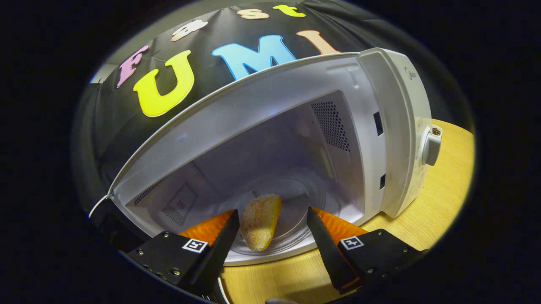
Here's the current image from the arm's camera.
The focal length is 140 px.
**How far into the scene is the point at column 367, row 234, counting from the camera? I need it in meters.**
0.061 m

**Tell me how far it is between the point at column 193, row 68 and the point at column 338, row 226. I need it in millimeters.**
675 mm

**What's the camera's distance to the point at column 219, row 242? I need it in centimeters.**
7.5 cm

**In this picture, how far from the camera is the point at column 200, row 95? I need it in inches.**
16.6 in

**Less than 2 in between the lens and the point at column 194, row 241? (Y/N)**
N

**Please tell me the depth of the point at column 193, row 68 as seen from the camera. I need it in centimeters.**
38.0 cm

